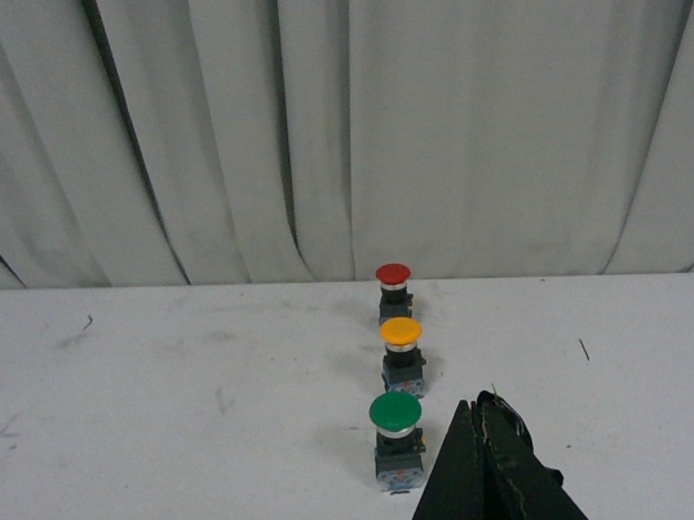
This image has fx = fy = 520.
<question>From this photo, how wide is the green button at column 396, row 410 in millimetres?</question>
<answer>38 millimeters</answer>
